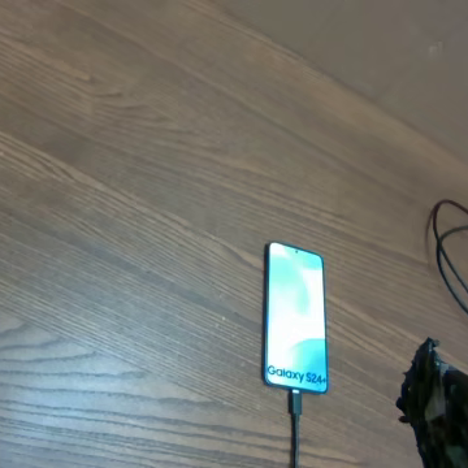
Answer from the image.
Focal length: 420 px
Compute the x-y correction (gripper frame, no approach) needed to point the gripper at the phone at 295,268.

132 mm right, 173 mm down

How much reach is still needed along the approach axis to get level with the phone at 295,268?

342 mm

